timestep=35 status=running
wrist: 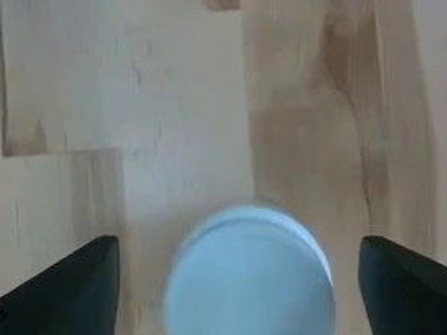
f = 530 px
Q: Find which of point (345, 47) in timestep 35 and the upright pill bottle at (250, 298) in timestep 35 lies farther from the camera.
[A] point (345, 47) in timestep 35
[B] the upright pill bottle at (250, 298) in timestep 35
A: A
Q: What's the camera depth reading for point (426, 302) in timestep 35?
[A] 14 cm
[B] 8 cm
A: B
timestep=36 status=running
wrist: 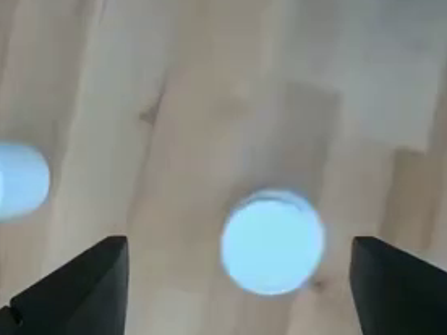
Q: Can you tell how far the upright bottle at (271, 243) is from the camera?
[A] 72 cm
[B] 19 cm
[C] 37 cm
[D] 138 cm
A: B
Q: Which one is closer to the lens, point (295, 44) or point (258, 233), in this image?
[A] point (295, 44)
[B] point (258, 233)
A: B
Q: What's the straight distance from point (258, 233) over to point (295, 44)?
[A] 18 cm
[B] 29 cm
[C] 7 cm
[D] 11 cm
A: D
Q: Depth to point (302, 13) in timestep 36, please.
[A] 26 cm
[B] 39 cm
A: A
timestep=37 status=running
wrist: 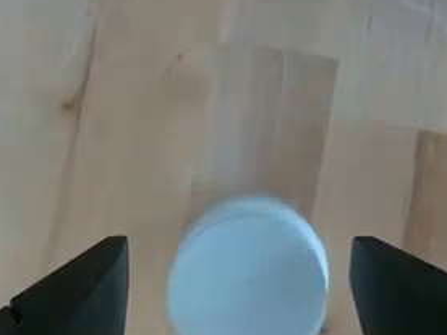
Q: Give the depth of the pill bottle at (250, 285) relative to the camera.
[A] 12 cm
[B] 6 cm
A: A
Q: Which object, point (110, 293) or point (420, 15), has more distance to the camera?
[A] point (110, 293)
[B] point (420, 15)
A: B
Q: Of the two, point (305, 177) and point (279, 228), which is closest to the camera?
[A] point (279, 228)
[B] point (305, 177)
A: A
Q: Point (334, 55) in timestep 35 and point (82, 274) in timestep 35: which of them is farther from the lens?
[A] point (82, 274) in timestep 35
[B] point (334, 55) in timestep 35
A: B
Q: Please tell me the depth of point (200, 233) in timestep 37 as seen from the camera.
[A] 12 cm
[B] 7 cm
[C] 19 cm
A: A
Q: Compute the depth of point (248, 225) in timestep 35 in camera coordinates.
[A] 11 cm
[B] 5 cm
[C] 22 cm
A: A
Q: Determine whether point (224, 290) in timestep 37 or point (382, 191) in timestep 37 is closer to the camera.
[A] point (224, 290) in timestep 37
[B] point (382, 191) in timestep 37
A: A
